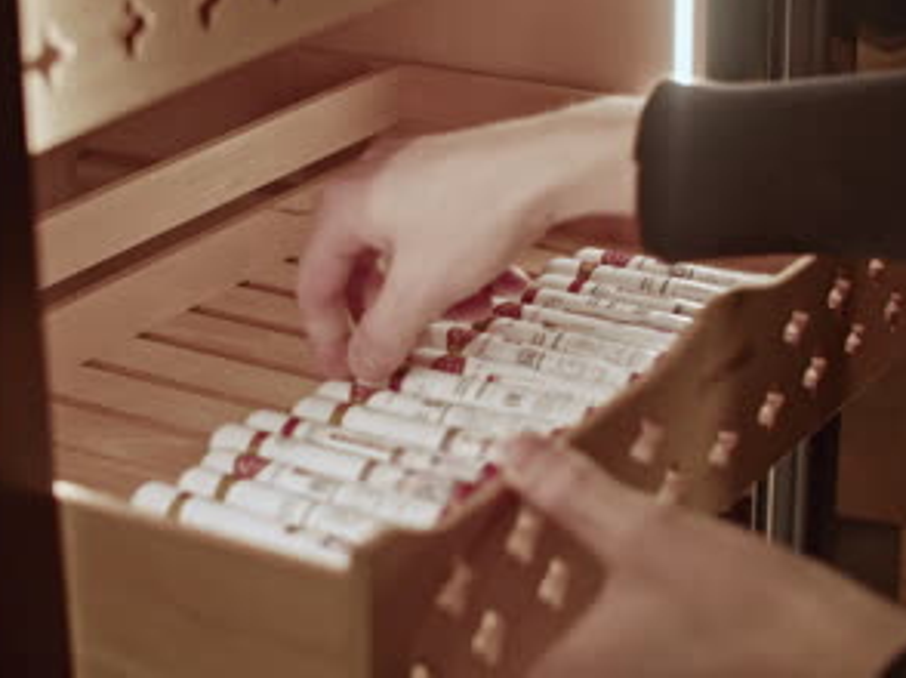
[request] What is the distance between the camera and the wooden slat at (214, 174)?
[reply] 1.75 m.
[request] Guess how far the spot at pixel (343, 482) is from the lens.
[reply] 1.45 m.
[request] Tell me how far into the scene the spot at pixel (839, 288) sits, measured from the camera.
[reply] 1.63 m.
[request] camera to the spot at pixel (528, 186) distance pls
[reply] 1.52 m.
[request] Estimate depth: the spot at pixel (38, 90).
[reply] 1.27 m.
